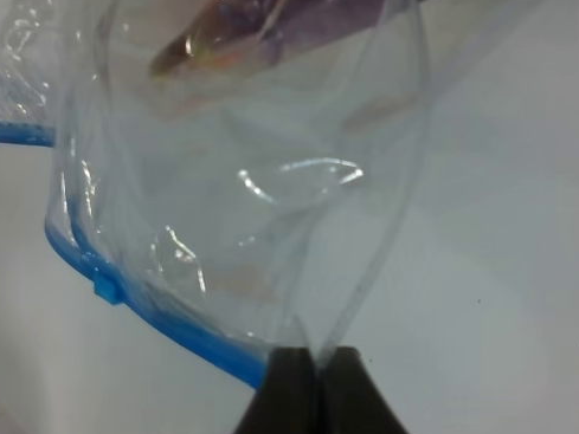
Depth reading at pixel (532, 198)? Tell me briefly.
I'd estimate 19.8 centimeters.

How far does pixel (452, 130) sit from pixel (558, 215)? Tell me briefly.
Looks like 4.1 centimeters.

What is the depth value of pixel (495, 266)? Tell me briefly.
The depth is 20.9 centimeters.

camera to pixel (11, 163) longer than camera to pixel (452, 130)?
yes

